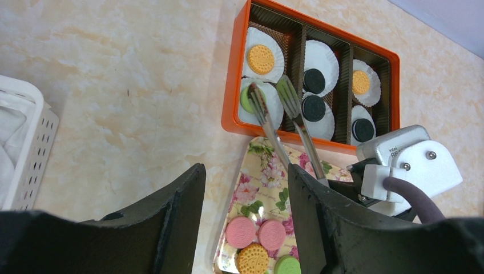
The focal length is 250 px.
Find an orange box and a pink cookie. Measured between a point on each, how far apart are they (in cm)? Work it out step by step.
Orange box: at (289, 25), depth: about 41.6 cm
Pink cookie: at (241, 228), depth: about 35.8 cm
Offset in the image plane: about 33.1 cm
Depth offset = 41.6 - 35.8 = 5.8 cm
Distance = sqrt(offset in the image plane^2 + depth offset^2) = sqrt(33.1^2 + 5.8^2) = 33.6 cm
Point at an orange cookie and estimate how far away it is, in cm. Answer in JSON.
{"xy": [253, 260], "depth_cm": 35.4}
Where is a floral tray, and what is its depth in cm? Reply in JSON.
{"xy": [259, 202], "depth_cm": 38.0}
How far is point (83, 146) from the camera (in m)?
0.30
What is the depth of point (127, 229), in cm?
5.2
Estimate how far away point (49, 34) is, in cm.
30.2
